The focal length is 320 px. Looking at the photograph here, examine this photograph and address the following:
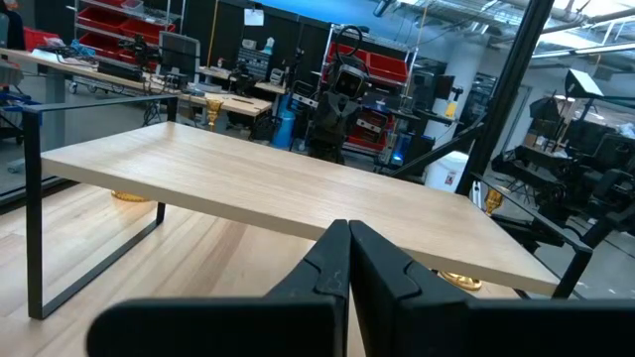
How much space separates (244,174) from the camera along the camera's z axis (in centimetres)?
29.6

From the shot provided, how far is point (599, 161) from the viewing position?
74.0cm

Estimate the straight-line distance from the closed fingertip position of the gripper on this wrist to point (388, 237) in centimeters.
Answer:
14.2

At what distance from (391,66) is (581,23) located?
202.5 cm

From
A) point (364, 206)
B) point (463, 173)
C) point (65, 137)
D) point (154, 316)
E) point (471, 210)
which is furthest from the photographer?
point (65, 137)

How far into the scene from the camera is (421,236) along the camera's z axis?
0.260 m

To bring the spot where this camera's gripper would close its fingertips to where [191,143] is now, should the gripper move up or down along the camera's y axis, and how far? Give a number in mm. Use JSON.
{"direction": "up", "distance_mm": 60}

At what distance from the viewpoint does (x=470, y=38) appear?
3.663 m

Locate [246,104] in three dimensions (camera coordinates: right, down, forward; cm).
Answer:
(-51.2, -53.5, 223.3)

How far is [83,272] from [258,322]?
0.387 meters

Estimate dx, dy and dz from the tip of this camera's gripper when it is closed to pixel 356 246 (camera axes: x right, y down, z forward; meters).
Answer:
(0.000, -0.002, -0.024)

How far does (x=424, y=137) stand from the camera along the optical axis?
3629 mm

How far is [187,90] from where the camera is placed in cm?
213.1

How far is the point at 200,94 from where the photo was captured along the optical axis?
2.141 meters

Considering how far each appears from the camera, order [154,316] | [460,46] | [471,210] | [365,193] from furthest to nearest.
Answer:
[460,46] → [471,210] → [365,193] → [154,316]

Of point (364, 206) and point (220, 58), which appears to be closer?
point (364, 206)

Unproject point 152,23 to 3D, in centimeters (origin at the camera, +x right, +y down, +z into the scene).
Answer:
(-208.0, -196.2, 394.2)

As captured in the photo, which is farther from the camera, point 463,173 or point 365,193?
point 463,173

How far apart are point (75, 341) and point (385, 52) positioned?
13.634 feet

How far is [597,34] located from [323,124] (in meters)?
4.601

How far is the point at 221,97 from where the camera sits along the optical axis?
2249 millimetres

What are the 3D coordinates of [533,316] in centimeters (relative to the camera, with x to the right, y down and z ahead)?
(2.3, 1.5, 3.5)

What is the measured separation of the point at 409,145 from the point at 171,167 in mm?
3593

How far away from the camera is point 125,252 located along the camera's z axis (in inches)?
14.83

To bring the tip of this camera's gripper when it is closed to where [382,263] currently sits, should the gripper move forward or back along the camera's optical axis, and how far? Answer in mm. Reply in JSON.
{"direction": "back", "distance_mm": 36}

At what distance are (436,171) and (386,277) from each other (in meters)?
3.815

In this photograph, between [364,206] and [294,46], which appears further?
[294,46]
